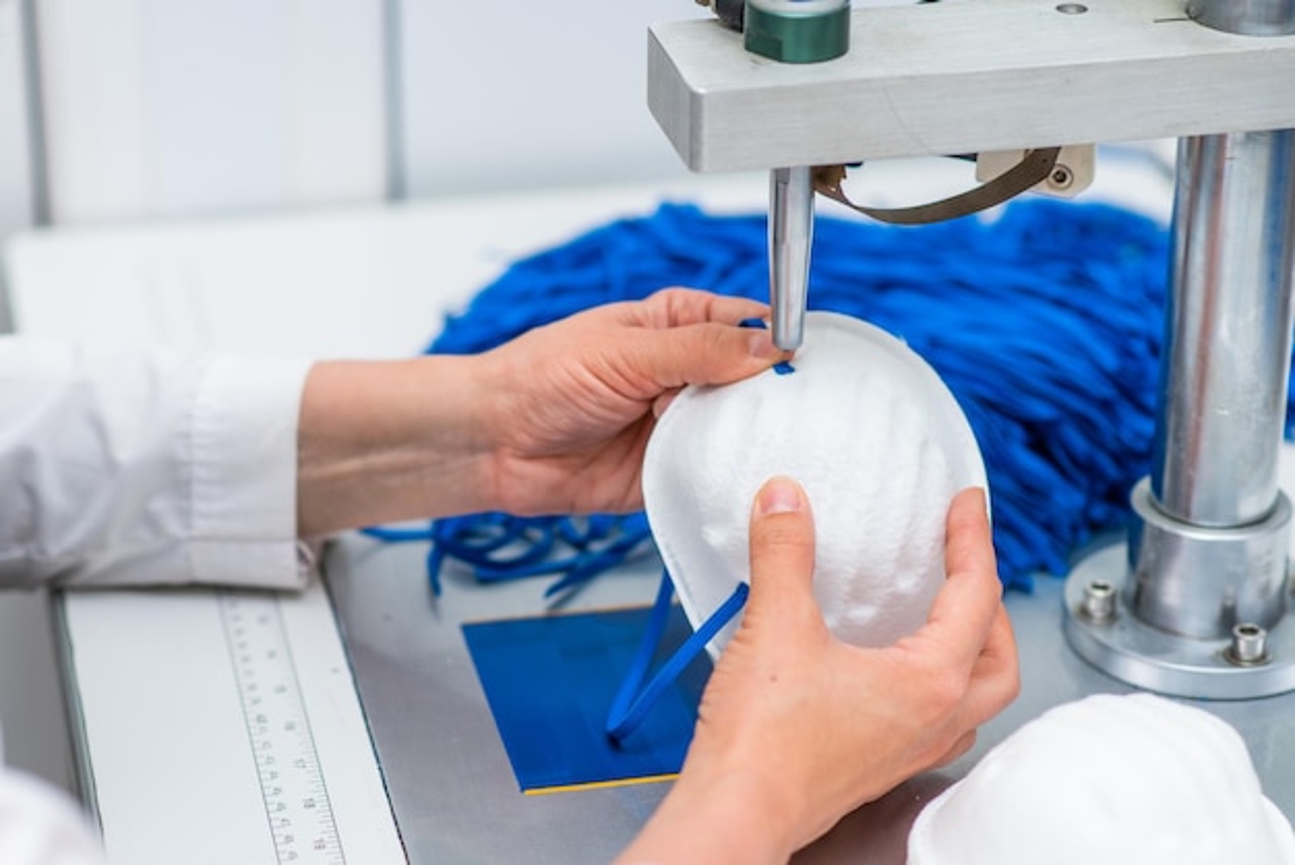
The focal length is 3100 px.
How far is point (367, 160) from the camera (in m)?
1.595
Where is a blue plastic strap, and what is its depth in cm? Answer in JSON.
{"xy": [673, 667], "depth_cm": 108.8}
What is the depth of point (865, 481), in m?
1.055
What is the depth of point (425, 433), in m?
1.234
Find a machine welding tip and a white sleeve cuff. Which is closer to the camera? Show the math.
Machine welding tip: pixel (789, 251), depth ≈ 103.3 cm
White sleeve cuff: pixel (247, 474), depth ≈ 123.1 cm
Depths: 103.3 < 123.1
Closer: machine welding tip
